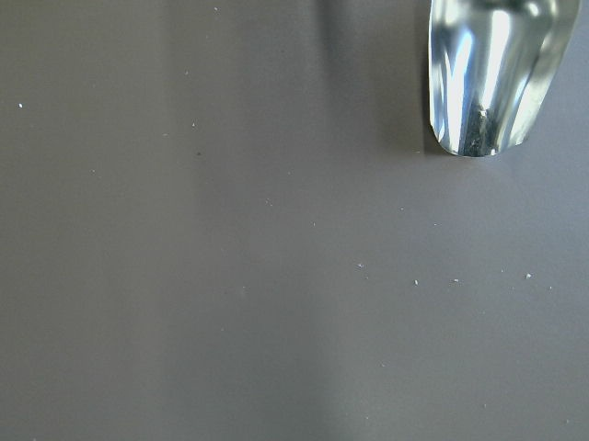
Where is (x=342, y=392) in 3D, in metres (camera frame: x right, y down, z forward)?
(0.035, 0.128, 0.313)

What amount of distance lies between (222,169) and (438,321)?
0.651ft

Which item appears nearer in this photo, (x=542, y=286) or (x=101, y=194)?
(x=542, y=286)

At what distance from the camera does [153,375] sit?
0.324m

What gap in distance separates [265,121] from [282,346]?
0.566 ft

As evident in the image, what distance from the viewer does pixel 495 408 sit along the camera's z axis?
304 millimetres

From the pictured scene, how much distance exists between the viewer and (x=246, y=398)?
0.317m

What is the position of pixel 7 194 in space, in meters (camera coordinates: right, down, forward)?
(-0.232, -0.020, 0.342)

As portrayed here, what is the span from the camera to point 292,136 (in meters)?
0.328

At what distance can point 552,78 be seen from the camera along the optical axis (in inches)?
11.70

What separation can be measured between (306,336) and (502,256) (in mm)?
155

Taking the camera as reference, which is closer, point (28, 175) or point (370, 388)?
point (370, 388)

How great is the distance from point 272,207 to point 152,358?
148mm

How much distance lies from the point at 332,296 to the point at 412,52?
19.6 centimetres

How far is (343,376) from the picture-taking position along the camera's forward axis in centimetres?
31.3

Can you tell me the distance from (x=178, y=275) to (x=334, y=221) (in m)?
0.127

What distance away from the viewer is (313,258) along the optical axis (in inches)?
12.64

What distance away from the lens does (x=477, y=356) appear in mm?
308

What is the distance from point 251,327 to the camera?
0.321 m

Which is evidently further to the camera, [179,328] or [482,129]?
[179,328]

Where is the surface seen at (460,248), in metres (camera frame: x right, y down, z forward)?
(0.122, 0.022, 0.314)
